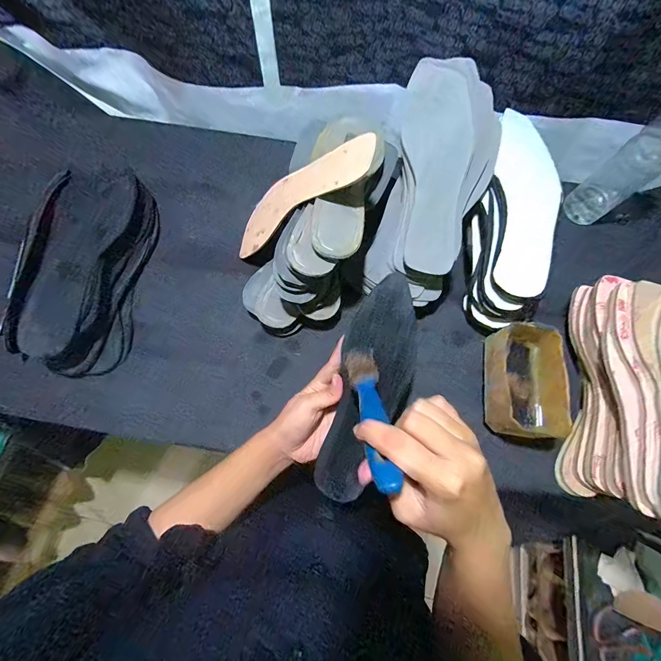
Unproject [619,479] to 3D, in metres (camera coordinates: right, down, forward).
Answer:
(0.304, 0.156, 0.353)

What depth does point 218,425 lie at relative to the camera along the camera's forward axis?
0.41 metres

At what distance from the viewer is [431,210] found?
0.40 meters

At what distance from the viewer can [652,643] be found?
1.856 feet

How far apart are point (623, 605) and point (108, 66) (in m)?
1.42

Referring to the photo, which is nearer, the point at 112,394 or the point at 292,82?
the point at 112,394

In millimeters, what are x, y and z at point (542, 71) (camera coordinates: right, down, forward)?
(352, -430, 558)

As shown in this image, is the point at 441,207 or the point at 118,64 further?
the point at 118,64

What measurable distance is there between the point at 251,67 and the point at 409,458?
708 millimetres

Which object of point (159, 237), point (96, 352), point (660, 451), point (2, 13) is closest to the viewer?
point (660, 451)

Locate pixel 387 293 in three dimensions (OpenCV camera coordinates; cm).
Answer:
(5.8, -3.8, 34.3)

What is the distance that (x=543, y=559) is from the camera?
0.83m

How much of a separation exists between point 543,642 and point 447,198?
38.77 inches

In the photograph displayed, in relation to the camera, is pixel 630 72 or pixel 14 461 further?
pixel 14 461

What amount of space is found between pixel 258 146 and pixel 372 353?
0.39 m

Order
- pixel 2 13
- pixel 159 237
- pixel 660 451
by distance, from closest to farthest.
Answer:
pixel 660 451 < pixel 159 237 < pixel 2 13

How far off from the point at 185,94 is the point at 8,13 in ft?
1.11

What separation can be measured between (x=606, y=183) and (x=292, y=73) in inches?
21.68

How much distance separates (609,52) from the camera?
0.53 m

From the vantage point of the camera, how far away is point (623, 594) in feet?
1.90

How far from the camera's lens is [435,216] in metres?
0.40

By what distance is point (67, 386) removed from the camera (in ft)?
1.32

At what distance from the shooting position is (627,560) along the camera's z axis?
611 millimetres
